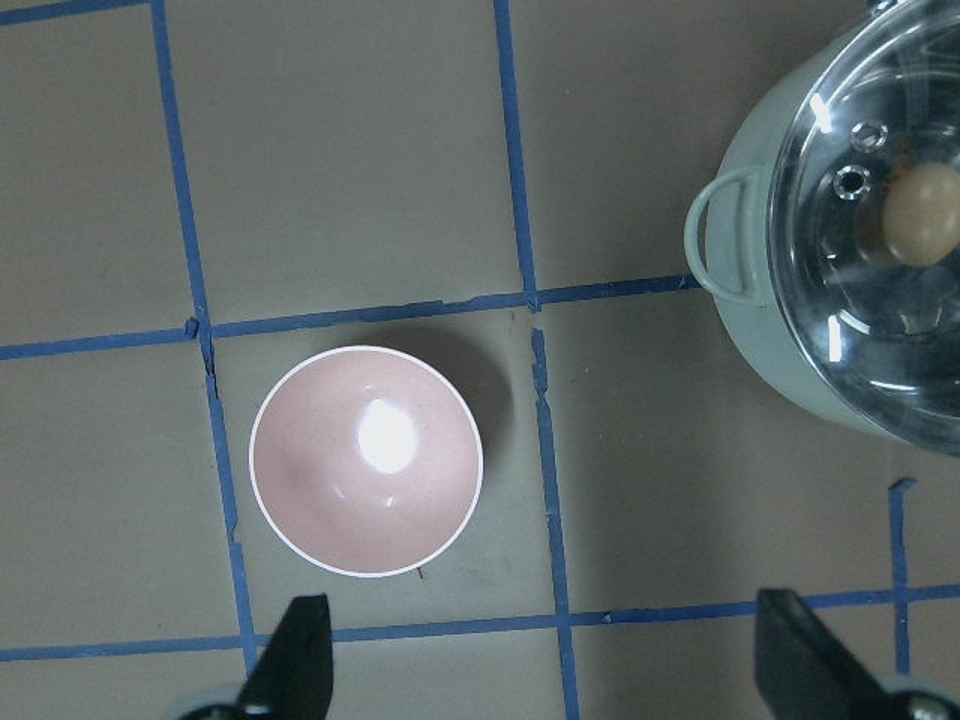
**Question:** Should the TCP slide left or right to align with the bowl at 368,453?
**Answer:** left

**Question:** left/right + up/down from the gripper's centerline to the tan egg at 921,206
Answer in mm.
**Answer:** 234 to the right / 121 up

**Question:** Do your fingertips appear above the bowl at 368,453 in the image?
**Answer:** no

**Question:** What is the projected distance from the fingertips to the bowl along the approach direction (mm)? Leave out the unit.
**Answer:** 339

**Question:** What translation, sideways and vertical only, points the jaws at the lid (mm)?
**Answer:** 214 to the right / 132 up

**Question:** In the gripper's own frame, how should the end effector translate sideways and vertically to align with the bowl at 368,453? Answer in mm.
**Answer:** 97 to the left / 45 down

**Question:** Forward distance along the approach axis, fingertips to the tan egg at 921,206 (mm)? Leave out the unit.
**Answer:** 242

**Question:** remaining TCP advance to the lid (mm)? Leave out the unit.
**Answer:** 267

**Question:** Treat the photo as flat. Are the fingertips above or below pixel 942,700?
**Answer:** above

